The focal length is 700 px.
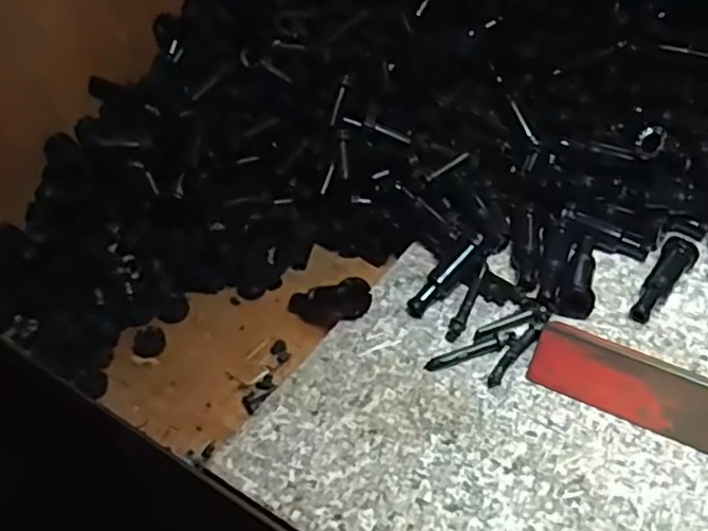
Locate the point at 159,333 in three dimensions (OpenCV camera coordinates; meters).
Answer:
(-0.132, 0.047, 0.506)

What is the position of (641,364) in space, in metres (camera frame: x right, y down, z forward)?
(0.162, 0.056, 0.380)

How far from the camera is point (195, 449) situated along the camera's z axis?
0.44 meters

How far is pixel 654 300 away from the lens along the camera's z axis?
0.43 m

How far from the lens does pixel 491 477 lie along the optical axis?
0.37 m

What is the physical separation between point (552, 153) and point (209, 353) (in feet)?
0.99

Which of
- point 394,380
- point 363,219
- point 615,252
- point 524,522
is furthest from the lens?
point 363,219

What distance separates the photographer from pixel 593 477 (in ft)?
1.19

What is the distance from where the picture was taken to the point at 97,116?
57.4 cm

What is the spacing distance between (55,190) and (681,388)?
0.46 meters

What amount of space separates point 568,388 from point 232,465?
0.20 metres

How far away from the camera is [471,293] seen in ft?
1.50

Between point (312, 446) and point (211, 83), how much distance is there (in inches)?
11.86

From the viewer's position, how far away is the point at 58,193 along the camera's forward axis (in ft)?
1.82

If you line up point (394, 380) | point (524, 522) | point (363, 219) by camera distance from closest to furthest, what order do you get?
1. point (524, 522)
2. point (394, 380)
3. point (363, 219)

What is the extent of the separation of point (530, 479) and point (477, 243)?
16.2cm

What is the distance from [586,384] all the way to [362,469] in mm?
137

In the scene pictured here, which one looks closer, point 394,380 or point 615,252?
point 394,380

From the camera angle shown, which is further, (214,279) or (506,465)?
(214,279)

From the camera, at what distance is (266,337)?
1.630 ft

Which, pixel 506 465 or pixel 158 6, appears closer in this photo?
pixel 506 465

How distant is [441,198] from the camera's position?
1.674ft

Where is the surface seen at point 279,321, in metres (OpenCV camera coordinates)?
(-0.051, 0.039, 0.509)
